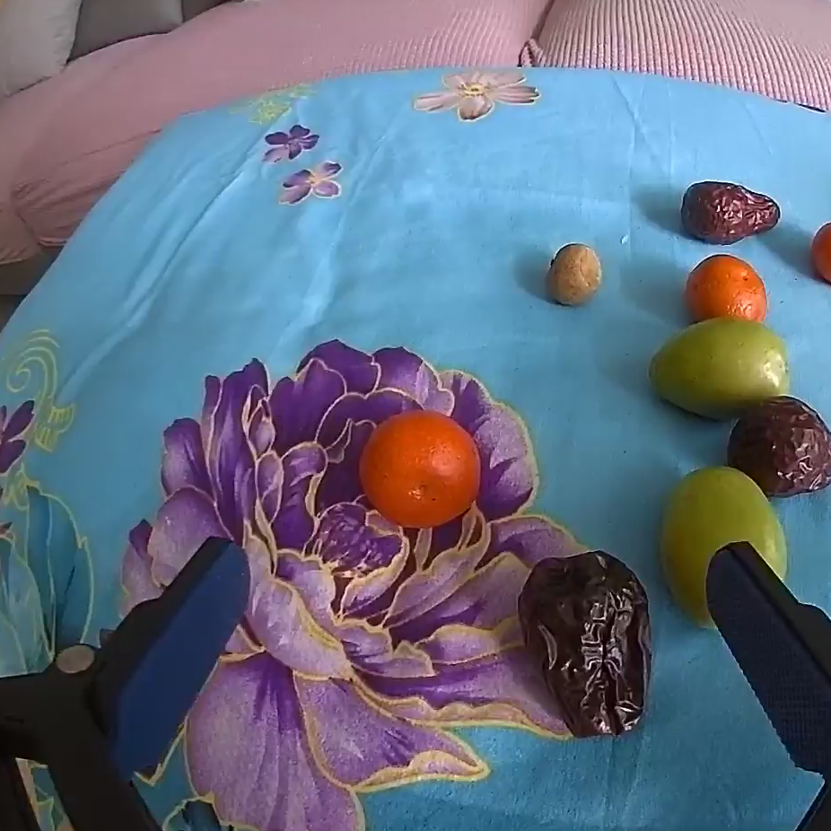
With only the camera's flash lighting them and equally reflective surfaces, which should I tell someone will look brighter, the green fruit at pixel 715,507 or the small tan round fruit at pixel 576,272? The green fruit.
Quick one: tapping the green fruit at pixel 715,507 to move it farther from the wrinkled dried date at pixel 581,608. left or right side, as seen in the image? Left.
In a depth map from this camera where larger values mean farther, would the wrinkled dried date have a smaller value than the small tan round fruit at pixel 576,272? Yes.
Does a band rising from the image's bottom edge touch the orange at pixel 416,462 before it touches the wrinkled dried date? No.
Going sideways from the right border of the picture to the orange at pixel 416,462, would the path cross the green fruit at pixel 715,507's horizontal position? Yes.
Swinging the camera to the right, is the wrinkled dried date lost from view earlier or later than the middle of the current shot? Later.
